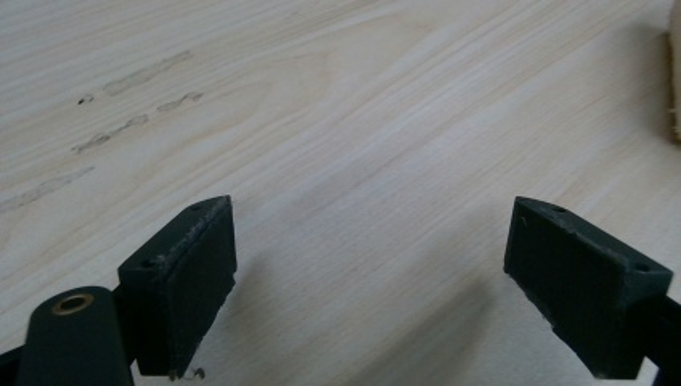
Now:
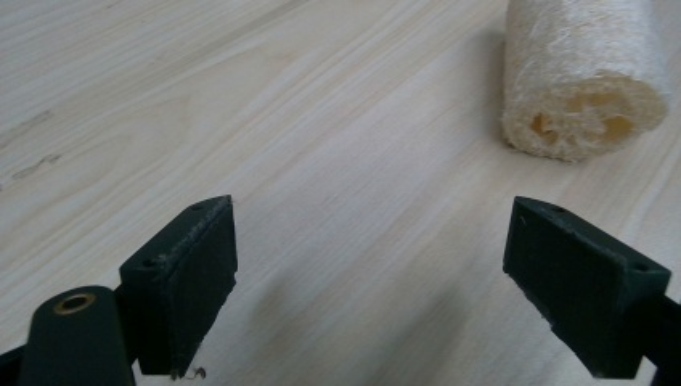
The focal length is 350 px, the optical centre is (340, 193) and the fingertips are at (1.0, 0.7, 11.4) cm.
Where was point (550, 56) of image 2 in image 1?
out of view
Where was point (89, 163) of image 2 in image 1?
[230, 104]
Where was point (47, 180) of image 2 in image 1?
[190, 116]
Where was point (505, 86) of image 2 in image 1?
[673, 75]
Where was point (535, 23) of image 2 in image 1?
out of view
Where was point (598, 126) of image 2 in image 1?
out of view
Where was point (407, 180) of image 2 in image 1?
[561, 163]
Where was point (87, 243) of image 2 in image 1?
[232, 182]
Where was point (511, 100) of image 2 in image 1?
out of view
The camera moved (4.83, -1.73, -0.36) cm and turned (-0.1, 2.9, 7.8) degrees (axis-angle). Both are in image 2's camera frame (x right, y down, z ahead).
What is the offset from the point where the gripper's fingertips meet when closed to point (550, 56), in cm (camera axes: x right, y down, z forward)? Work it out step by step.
Same point in image 1: out of view, so can't triangulate
Estimated depth ≈ 11.4 cm
Right of the camera = (x − centre x) × depth ÷ focal length = (550 − 340) × 11.4 ÷ 350 = 6.8 cm
Down from the camera = (y − centre y) × depth ÷ focal length = (56 − 193) × 11.4 ÷ 350 = -4.5 cm
From the fingertips = (right, down, depth) − fingertips = (6.8, -4.5, 11.4) − (1.0, 0.7, 11.4) = (5.8, -5.2, 0.0) cm
Is that point where the fingertips would close? no
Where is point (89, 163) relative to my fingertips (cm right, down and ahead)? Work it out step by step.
Same point in image 1: (230, 104)
Lens distortion: small
Corrected for the turn = (230, 104) rotated by (0.1, -2.9, -7.8) degrees = (199, 119)
Parallax in x = 199 − 89 = 110 px
Pixels from centre = 199 − 340 = -141 px
Depth = (focal length × move right − pixels from centre × move ahead) ÷ parallax = (350 × 4.83 − (-141) × (-0.36)) ÷ 110 = (1690.5 − 50.76) ÷ 110 = 1639.74 ÷ 110 = 14.9 cm
Right of the camera = (x − centre x) × depth ÷ focal length = (89 − 340) × 14.9 ÷ 350 = -10.7 cm
Down from the camera = (y − centre y) × depth ÷ focal length = (163 − 193) × 14.9 ÷ 350 = -1.3 cm
From the fingertips = (right, down, depth) − fingertips = (-10.7, -1.3, 14.9) − (1.0, 0.7, 11.4) = (-11.7, -2.0, 3.5) cm
Is that point where the fingertips would close? no
